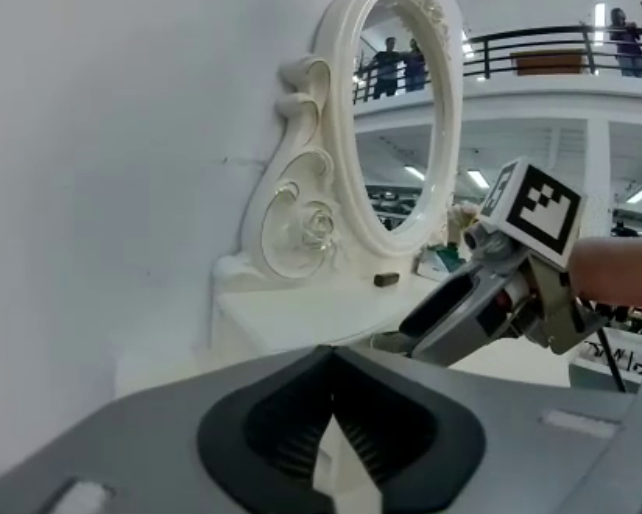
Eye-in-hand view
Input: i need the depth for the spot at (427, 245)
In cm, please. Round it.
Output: 59 centimeters
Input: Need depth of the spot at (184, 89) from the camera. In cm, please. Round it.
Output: 21 centimeters
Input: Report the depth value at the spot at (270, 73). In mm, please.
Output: 267 millimeters
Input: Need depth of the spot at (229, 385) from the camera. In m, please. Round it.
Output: 0.07 meters
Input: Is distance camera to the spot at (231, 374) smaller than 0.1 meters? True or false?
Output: true
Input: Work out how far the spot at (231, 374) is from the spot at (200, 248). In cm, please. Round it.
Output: 23 centimeters
